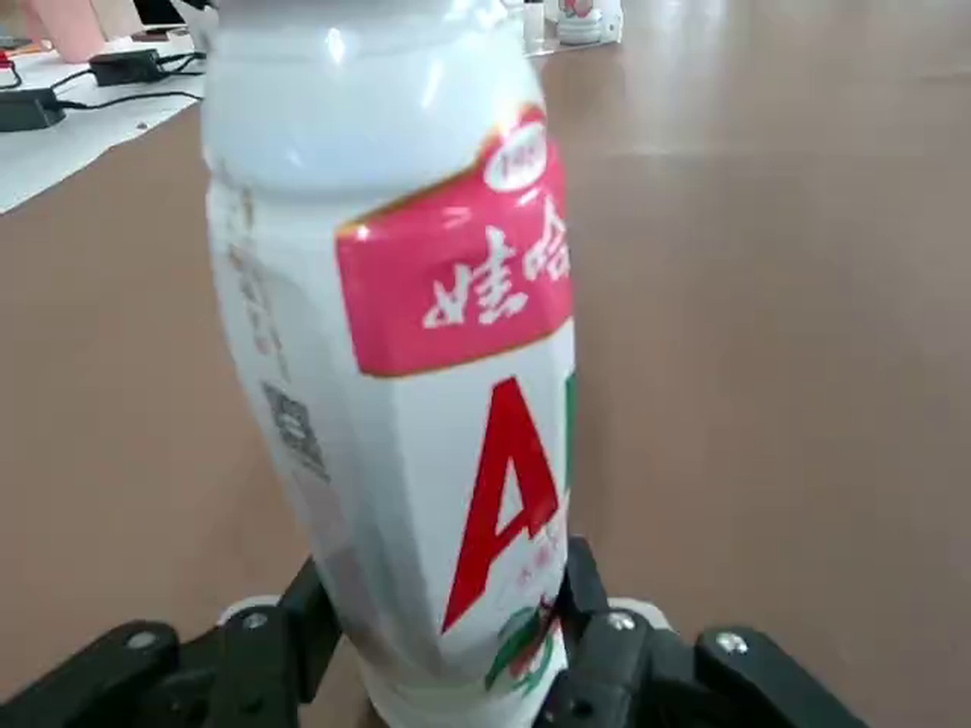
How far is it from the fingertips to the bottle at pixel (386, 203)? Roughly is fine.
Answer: roughly 12 cm
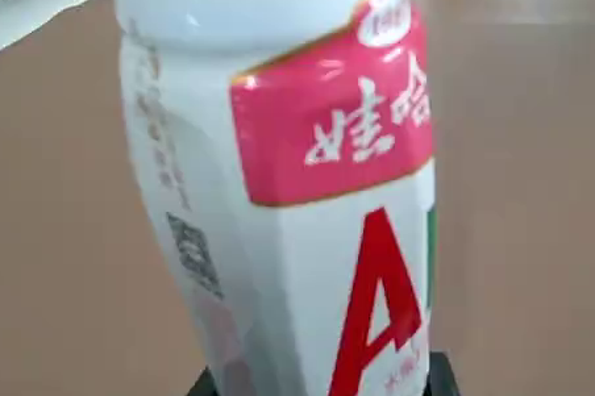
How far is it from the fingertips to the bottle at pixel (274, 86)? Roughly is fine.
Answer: roughly 11 cm
